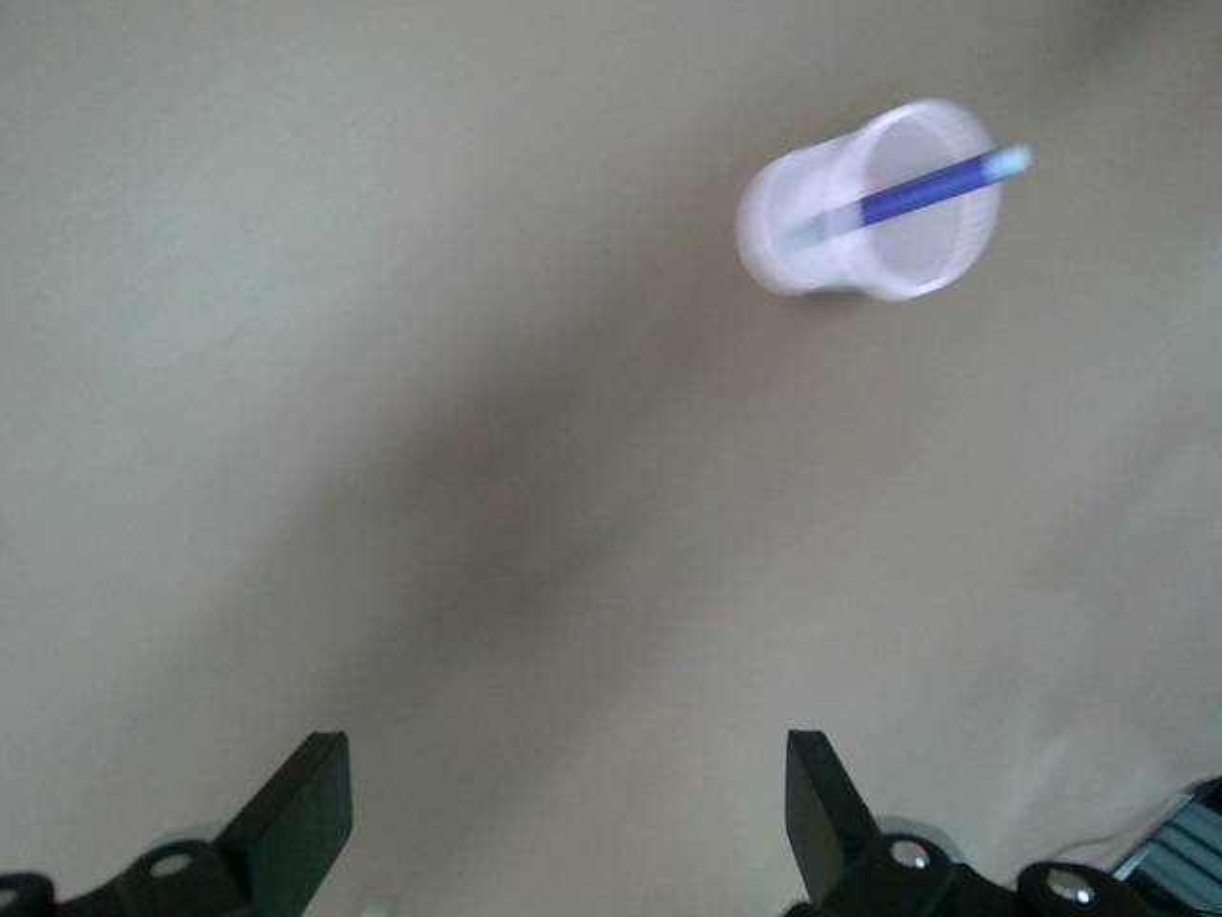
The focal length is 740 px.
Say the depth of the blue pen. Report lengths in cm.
32.7 centimeters

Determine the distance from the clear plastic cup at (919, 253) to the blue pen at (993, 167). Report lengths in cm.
6.6 centimeters

